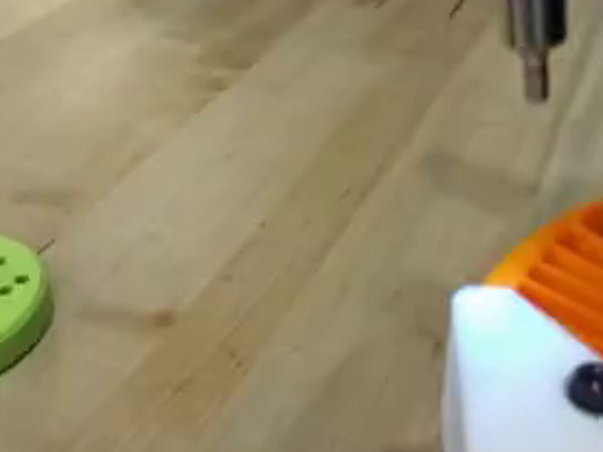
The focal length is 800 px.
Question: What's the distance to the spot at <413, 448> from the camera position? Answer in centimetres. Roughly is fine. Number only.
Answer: 33

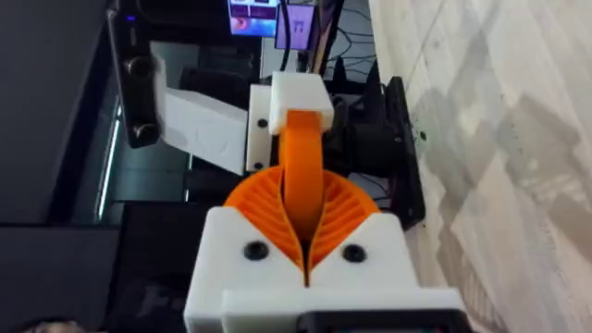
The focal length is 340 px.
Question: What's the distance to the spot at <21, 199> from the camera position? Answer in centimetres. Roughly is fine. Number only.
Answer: 228

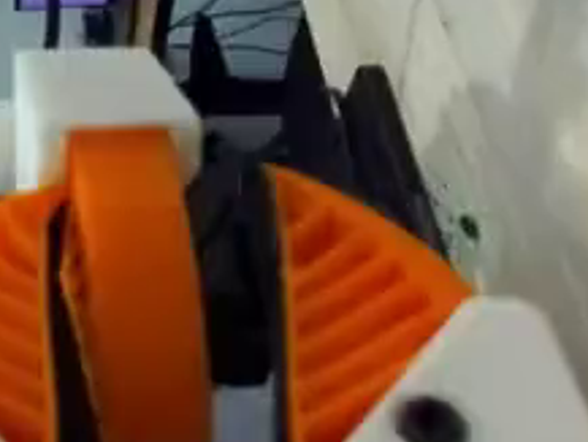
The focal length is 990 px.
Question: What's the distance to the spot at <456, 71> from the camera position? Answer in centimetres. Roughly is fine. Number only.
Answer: 42

